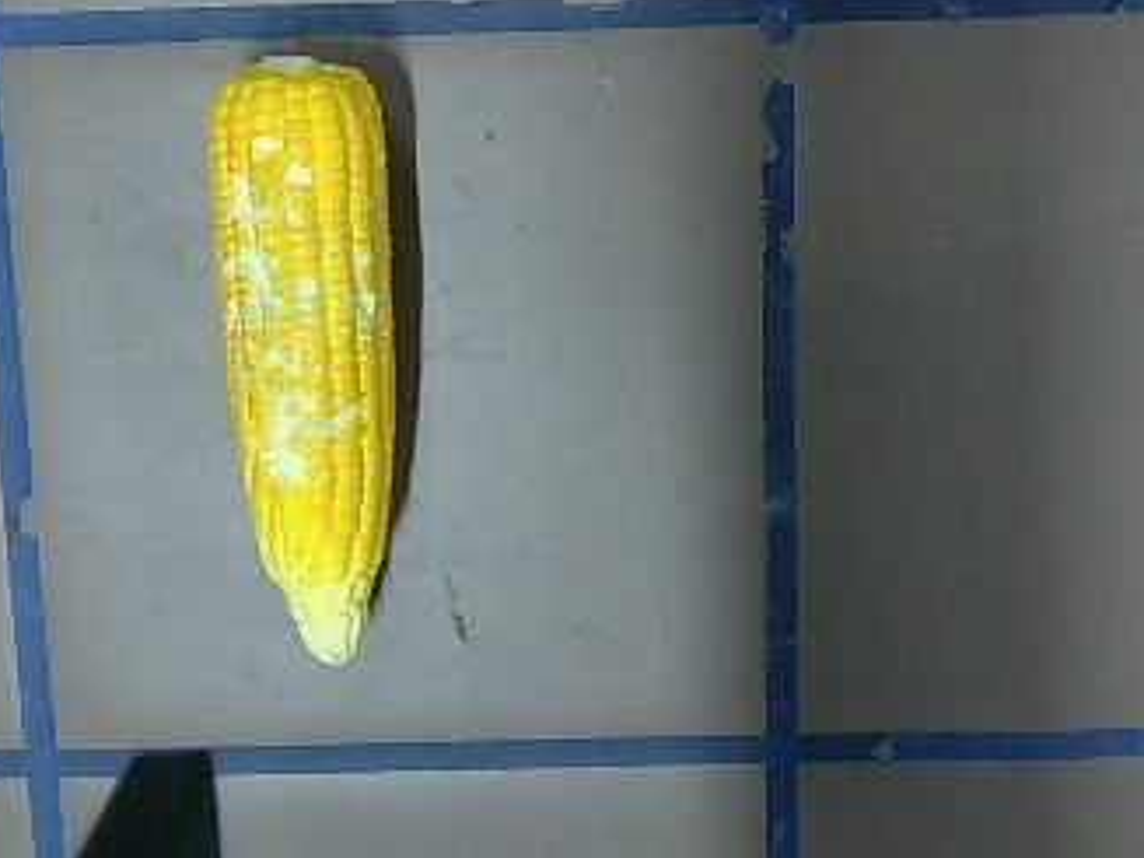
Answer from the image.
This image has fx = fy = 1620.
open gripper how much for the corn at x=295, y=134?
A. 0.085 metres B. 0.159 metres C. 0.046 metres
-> C
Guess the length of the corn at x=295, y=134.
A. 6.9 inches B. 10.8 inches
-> A
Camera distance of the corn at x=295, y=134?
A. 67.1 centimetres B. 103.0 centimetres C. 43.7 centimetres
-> C
